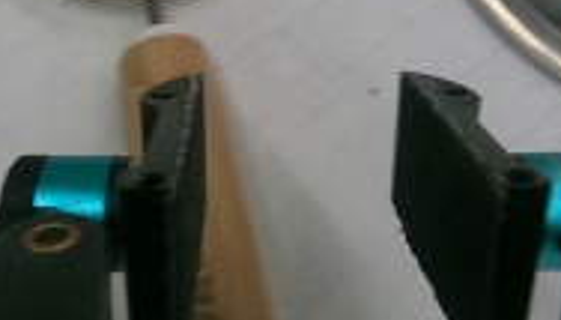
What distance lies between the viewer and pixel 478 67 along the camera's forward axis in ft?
0.53

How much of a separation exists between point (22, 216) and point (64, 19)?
110mm

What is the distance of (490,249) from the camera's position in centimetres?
7.5

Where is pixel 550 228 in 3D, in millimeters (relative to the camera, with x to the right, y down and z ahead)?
(30, 7, 76)

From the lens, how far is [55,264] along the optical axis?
0.203 feet

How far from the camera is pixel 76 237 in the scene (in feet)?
0.22

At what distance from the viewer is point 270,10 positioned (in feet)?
0.55

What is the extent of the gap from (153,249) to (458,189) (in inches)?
1.49

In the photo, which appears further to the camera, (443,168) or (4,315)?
(443,168)

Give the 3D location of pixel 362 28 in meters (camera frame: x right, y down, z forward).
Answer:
(0.021, -0.034, 0.166)

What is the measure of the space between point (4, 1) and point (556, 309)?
153 millimetres

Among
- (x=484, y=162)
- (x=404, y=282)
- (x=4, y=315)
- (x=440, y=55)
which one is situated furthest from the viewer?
(x=440, y=55)

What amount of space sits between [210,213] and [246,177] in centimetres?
1.5

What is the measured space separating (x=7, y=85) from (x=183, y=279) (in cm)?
10.9

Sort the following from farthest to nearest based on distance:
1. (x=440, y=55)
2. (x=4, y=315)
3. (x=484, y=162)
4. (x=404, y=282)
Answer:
(x=440, y=55)
(x=404, y=282)
(x=484, y=162)
(x=4, y=315)

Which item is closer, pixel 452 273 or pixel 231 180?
pixel 452 273

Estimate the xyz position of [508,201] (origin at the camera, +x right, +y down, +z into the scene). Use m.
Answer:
(0.024, 0.004, 0.071)

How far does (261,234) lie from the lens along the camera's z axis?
143 millimetres

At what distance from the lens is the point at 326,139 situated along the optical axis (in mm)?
153

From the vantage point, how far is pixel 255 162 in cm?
15.0

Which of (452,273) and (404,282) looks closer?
(452,273)

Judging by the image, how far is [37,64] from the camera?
0.16 m

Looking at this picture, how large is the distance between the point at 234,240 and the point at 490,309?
6.7 centimetres
